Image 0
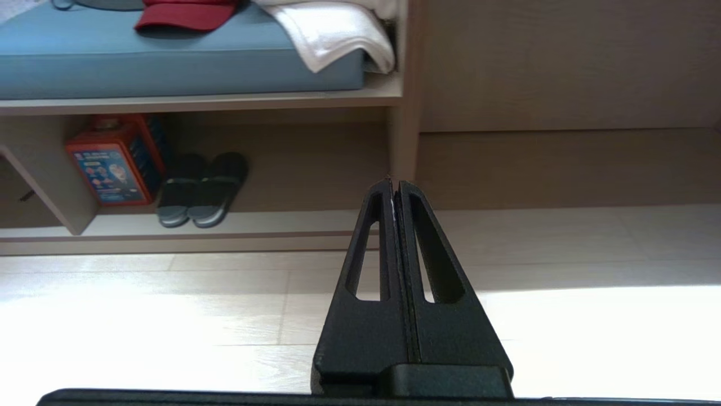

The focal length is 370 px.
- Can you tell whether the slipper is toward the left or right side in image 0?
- left
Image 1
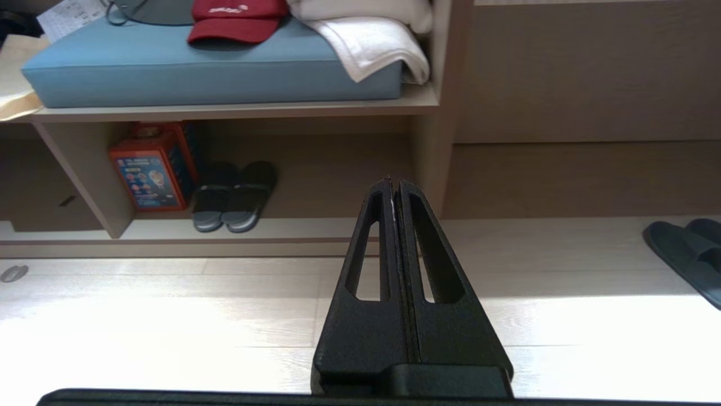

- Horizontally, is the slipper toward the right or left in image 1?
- left
